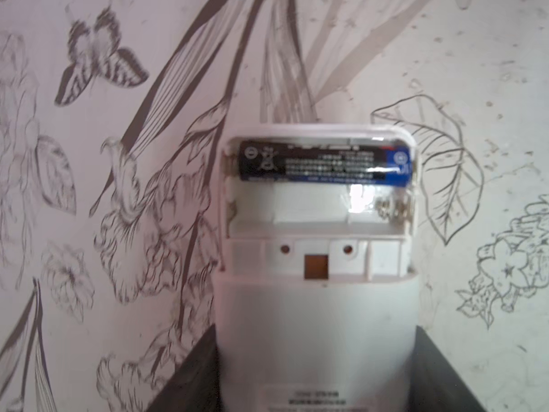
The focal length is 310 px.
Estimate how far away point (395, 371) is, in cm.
7.9
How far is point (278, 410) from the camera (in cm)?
8.0
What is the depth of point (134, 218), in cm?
21.2
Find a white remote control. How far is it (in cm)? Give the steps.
Pixel: (316, 328)
Endpoints: (215, 284), (417, 286)
Apparent span = √((417 - 215)² + (286 - 284)²) = 202 px
Physical span ≈ 5.1 cm
Depth = focal length × physical span / apparent span = 310 × 5.1 / 202 = 7.8 cm
